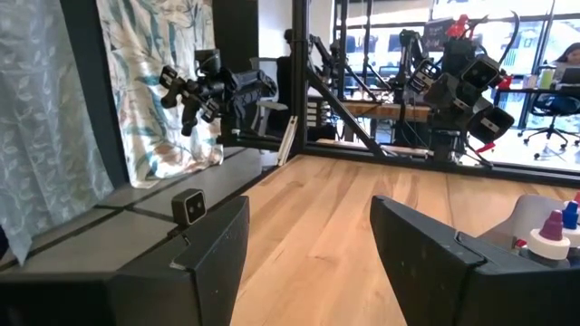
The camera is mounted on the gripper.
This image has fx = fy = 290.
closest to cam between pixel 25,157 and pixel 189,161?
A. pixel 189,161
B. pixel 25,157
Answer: B
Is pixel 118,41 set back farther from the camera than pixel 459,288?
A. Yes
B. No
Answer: A
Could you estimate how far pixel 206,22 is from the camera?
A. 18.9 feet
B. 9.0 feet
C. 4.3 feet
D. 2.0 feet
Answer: B
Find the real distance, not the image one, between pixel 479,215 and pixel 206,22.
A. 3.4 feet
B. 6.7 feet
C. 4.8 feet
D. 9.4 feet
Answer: D
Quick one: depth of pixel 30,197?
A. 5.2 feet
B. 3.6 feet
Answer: A
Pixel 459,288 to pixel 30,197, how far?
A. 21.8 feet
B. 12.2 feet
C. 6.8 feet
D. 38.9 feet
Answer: C
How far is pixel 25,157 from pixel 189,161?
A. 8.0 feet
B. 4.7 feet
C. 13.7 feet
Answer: B
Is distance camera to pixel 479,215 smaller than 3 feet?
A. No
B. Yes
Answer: B
